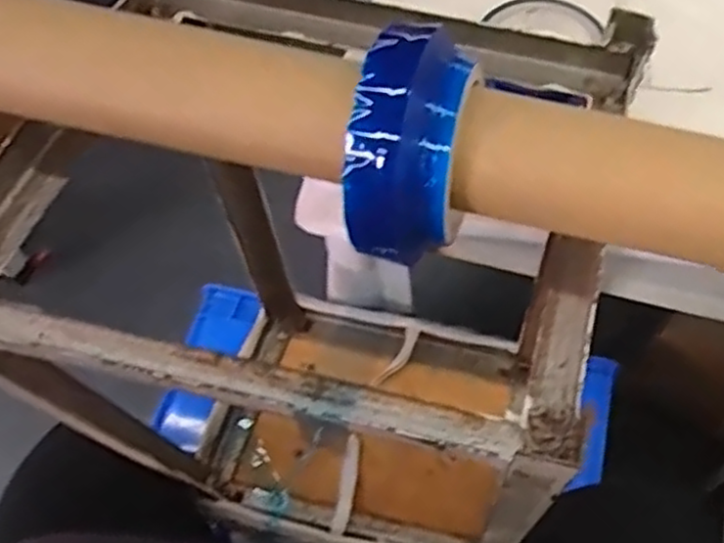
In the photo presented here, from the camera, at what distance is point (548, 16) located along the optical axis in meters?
0.530

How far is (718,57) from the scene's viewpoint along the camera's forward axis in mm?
510

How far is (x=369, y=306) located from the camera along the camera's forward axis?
2.888 ft

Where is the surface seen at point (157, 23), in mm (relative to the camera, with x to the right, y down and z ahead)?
(-102, -129, 389)

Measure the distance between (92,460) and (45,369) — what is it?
0.823 feet

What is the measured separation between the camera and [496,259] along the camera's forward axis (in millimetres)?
757

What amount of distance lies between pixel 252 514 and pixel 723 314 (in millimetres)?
522

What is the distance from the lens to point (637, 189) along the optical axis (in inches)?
12.68

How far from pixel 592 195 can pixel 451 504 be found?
1.833 ft

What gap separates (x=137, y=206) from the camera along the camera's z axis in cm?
150.4

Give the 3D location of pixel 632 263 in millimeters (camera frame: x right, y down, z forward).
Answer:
(266, -8, 659)

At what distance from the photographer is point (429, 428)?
13.32 inches

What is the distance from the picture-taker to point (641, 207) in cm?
32.6

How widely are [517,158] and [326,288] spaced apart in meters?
0.559

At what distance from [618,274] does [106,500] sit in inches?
20.72

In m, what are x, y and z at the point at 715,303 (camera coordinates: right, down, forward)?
(0.352, 0.033, 0.656)

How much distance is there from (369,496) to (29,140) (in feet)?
1.712

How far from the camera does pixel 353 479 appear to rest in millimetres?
772
